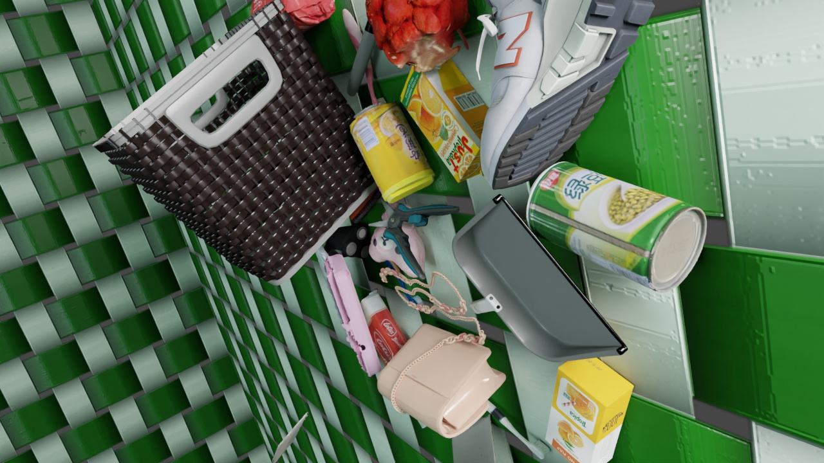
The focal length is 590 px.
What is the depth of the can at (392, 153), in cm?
69.6
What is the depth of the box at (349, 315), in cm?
94.0
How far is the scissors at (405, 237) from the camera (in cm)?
72.2
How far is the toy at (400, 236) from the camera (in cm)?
78.4
